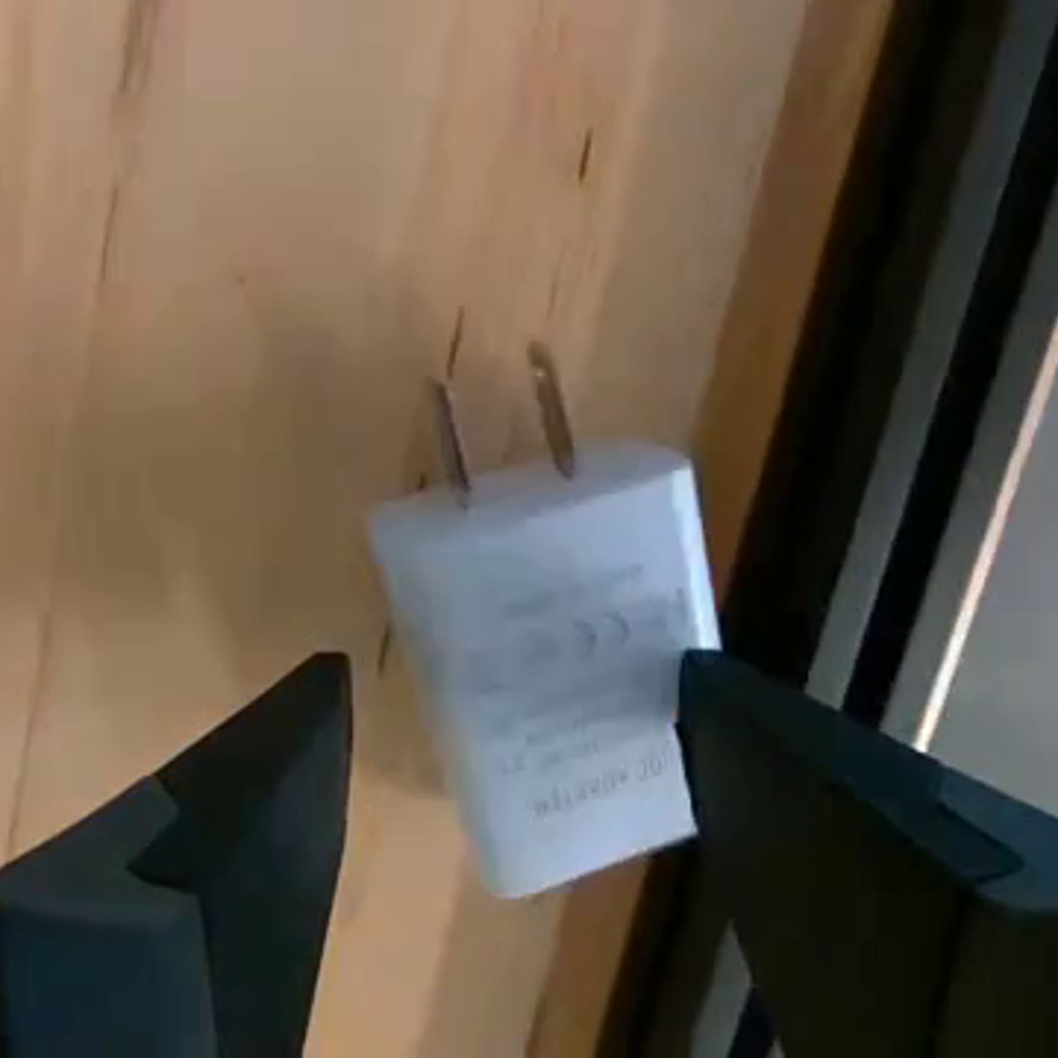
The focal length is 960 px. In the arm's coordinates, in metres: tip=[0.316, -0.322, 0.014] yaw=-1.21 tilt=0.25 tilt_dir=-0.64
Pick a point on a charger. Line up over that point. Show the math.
Charger: pixel (553, 677)
Going straight down, the gripper lands at: (524, 694)
Error right in the picture ≈ 0.002 m
Error up in the picture ≈ 0.003 m
Picture right, in the arm's axes = (cos(yaw), sin(yaw)) = (cos(-1.21), sin(-1.21)) = (0.353, -0.936)
Picture up, in the arm's axes = (-sin(yaw), cos(yaw)) = (0.936, 0.353)
Move = error right · picture right + error up · picture up = 0.002 · (0.353, -0.936) + 0.003 · (0.936, 0.353) = (0.004, -0.001) m
Goal = tip + move = (0.316, -0.322) + (0.004, -0.001) = (0.320, -0.323) m
Distance to move = √(0.004² + (-0.001)²) = 0.004 m
Lined up already (within 0.02 m)? 0.004 < 0.02, so yes
